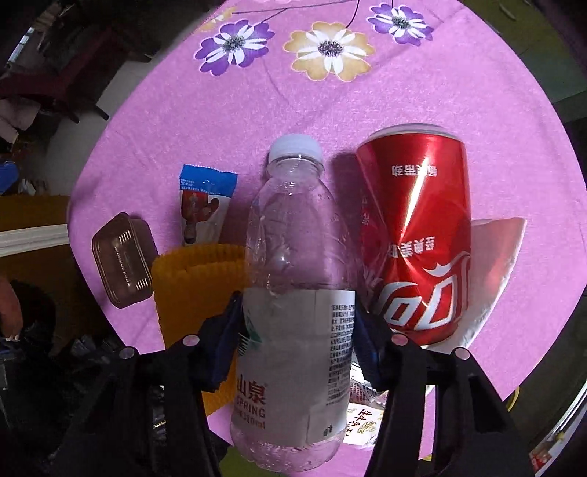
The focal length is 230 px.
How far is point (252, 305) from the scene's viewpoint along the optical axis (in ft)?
0.27

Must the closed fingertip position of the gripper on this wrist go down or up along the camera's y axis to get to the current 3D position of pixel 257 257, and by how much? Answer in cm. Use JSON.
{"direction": "up", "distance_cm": 3.0}

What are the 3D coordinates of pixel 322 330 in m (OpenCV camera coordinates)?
(0.011, 0.032, 0.076)

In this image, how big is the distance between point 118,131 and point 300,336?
250 millimetres

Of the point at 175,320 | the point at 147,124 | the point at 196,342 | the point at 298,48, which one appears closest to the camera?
the point at 196,342

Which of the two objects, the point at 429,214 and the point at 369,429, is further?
the point at 369,429

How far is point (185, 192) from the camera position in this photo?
133mm

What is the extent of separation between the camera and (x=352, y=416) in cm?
12.5

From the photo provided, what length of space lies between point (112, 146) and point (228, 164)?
0.485ft

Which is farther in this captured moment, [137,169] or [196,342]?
[137,169]

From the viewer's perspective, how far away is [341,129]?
0.14m

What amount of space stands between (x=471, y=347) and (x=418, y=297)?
0.456 ft

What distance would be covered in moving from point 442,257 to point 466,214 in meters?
0.03

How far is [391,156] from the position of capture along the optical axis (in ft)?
0.28

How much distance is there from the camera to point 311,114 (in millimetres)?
140

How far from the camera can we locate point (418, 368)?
57 millimetres

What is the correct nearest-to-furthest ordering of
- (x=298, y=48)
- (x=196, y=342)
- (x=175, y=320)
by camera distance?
(x=196, y=342) → (x=175, y=320) → (x=298, y=48)

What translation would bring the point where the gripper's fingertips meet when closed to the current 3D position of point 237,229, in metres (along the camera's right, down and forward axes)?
(-0.039, -0.045, 0.026)

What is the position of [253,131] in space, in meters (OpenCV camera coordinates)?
(-0.027, -0.078, 0.146)

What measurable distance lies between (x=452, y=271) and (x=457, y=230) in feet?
0.07

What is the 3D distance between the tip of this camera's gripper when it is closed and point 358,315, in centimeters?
4.7

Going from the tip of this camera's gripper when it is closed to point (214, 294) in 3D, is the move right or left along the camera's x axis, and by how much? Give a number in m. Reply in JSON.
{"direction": "left", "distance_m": 0.043}

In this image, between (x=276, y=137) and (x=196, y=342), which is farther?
(x=276, y=137)

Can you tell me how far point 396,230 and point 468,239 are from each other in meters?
0.05

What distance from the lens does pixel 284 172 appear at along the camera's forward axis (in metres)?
0.11

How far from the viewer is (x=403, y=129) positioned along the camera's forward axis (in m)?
0.08

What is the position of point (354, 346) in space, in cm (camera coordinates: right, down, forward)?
(2.7, 4.5, 8.7)
